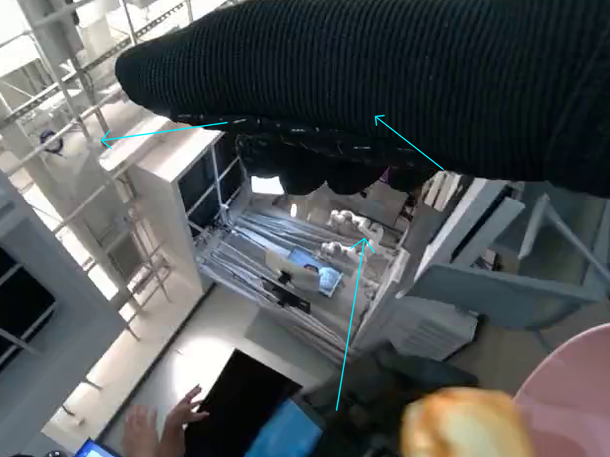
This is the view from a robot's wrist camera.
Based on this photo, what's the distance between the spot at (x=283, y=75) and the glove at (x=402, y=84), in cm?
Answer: About 3 cm.
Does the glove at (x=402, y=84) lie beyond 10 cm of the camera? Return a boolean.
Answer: False
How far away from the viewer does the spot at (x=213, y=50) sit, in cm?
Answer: About 9 cm.
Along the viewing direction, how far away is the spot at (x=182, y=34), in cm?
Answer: About 10 cm.
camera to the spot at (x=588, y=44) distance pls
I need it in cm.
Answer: About 7 cm.
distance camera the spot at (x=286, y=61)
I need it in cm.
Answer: About 9 cm.
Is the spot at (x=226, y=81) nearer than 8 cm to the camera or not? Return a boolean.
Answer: False
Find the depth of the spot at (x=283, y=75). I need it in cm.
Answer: About 9 cm.
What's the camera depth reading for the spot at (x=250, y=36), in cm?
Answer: About 9 cm.
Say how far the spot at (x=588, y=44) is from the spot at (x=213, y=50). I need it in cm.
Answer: About 8 cm.
